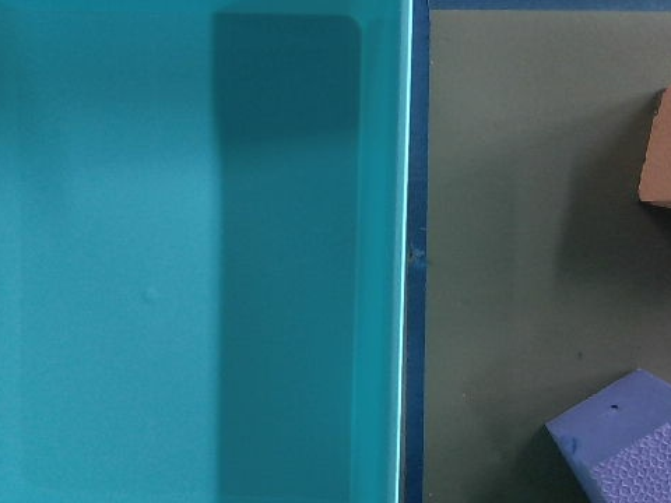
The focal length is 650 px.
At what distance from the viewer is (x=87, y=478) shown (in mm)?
353

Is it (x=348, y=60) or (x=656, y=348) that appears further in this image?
(x=656, y=348)

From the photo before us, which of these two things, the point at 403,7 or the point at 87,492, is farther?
the point at 87,492

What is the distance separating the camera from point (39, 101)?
333 millimetres

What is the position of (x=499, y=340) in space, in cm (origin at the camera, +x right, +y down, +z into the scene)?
(8.8, 4.8, 35.6)

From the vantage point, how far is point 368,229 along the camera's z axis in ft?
1.061

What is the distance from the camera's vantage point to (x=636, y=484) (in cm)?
30.6

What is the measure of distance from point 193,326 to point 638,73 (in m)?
0.270

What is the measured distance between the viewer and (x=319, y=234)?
34.5cm

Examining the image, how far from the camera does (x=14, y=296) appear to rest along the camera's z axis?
0.342 meters

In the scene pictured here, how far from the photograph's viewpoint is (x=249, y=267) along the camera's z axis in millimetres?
346

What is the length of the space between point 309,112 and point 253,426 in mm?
171

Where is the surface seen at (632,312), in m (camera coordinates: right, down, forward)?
(0.159, 0.032, 0.357)

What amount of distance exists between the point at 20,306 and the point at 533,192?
11.05 inches

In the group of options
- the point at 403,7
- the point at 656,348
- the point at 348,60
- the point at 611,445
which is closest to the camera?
the point at 403,7

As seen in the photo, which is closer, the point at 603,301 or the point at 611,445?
the point at 611,445

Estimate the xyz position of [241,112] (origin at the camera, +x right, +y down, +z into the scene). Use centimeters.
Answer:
(-5.0, -7.3, 33.8)

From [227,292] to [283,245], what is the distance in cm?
3.9

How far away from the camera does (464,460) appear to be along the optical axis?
361 mm

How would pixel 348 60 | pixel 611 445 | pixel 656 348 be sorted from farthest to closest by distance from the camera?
pixel 656 348
pixel 348 60
pixel 611 445

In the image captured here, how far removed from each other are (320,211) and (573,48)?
0.158 metres

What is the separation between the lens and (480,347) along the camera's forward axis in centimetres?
35.6

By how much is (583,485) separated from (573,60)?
0.224 meters
